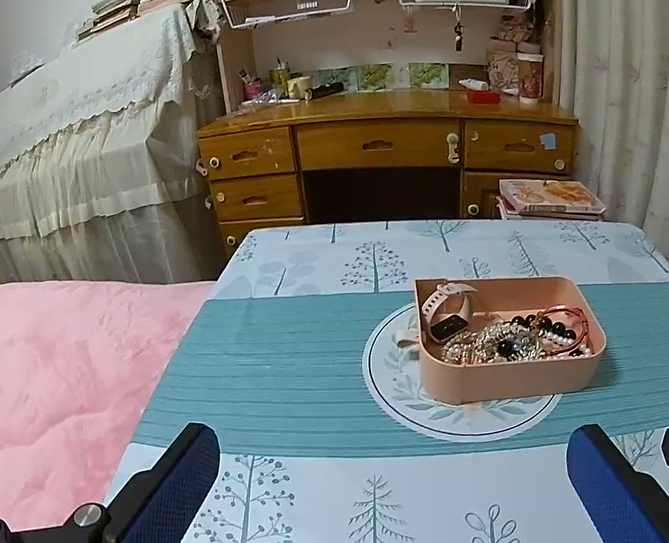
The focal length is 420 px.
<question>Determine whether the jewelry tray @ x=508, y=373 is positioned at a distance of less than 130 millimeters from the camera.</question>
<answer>No</answer>
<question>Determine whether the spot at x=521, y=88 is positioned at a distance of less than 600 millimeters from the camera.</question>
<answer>No</answer>
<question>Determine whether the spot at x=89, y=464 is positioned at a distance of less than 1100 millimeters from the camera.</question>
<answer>Yes</answer>
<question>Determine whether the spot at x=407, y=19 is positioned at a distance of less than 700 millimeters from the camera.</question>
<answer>No</answer>
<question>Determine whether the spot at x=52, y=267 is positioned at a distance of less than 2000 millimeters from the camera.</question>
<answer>Yes</answer>
